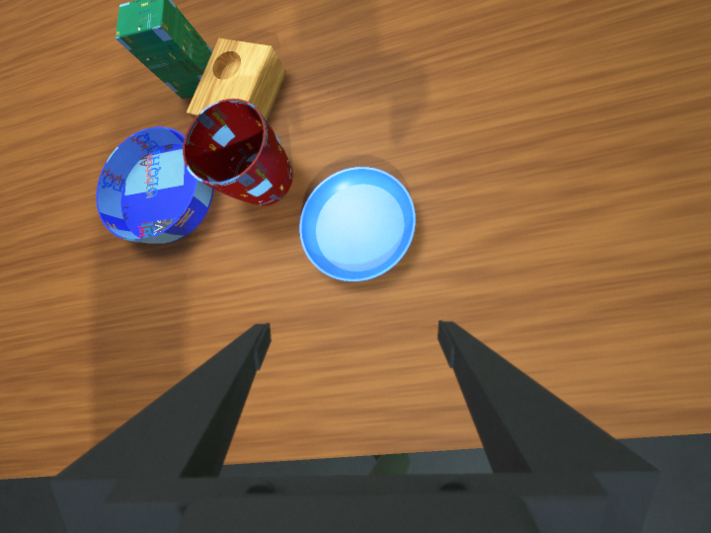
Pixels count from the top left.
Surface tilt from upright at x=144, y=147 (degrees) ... 12
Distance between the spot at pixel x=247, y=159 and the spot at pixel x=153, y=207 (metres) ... 0.10
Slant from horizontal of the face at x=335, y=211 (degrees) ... 0
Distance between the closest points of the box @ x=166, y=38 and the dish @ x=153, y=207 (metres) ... 0.05
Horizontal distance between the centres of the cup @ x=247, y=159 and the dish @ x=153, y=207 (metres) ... 0.10
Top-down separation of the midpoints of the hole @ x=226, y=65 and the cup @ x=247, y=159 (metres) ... 0.10
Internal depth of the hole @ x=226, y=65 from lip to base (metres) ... 0.01
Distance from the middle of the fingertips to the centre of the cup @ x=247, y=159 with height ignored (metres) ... 0.17
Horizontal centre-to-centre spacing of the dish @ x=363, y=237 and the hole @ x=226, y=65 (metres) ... 0.18
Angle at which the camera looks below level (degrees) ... 72
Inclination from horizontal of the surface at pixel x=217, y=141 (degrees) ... 84
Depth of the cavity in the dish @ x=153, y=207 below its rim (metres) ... 0.02
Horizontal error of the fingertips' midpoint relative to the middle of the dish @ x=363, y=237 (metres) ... 0.09
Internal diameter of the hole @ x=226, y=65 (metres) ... 0.03
